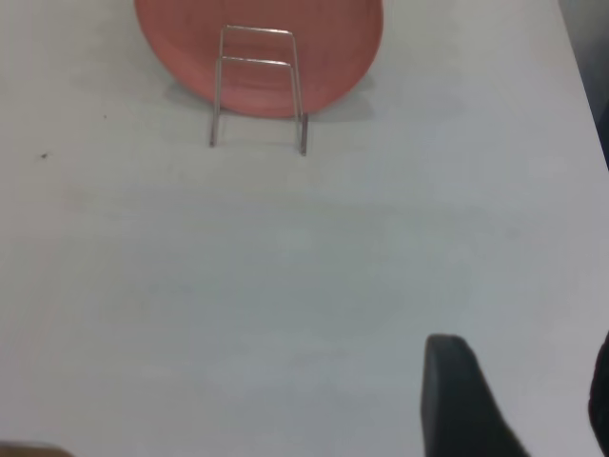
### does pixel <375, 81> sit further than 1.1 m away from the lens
no

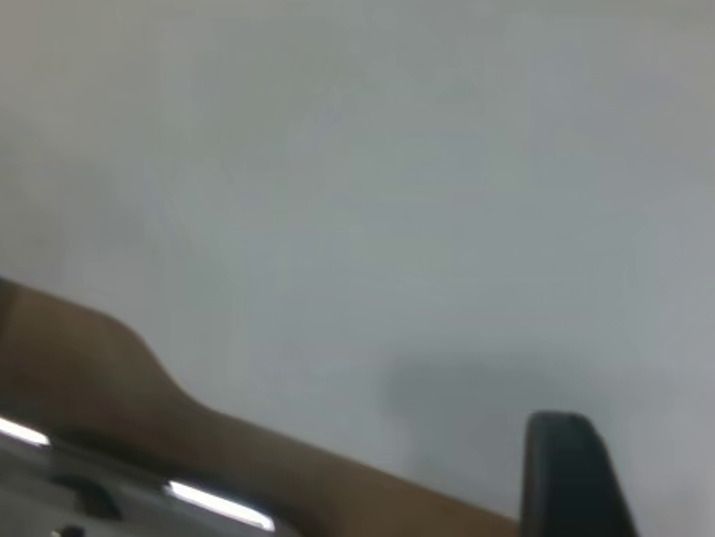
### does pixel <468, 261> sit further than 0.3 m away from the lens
yes

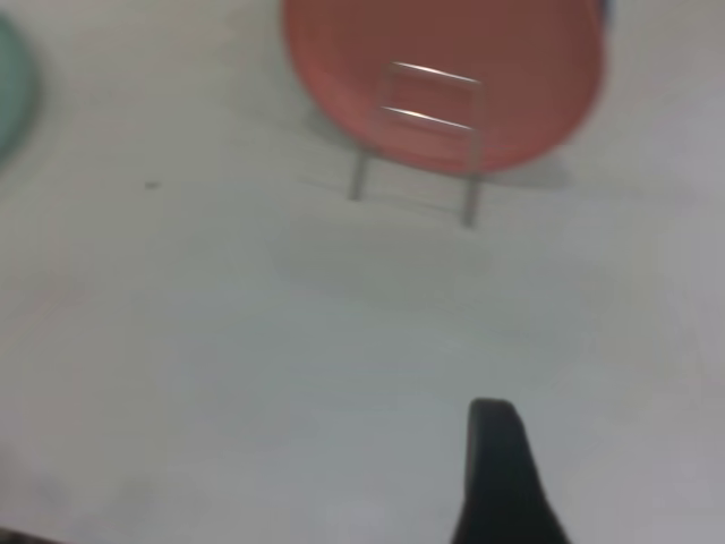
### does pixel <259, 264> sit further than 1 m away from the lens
no

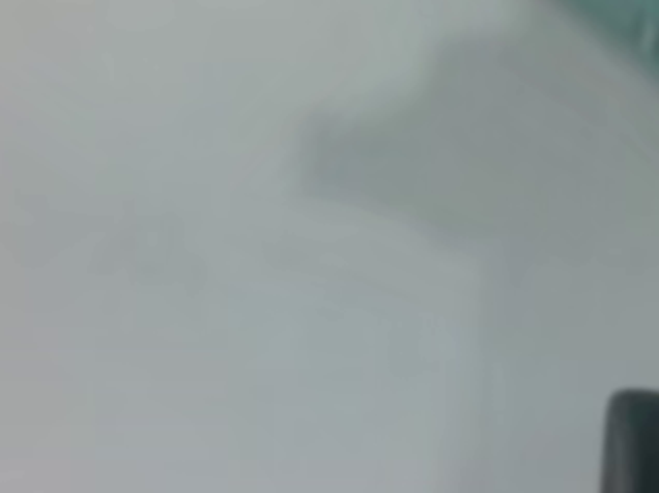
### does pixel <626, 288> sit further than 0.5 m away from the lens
no

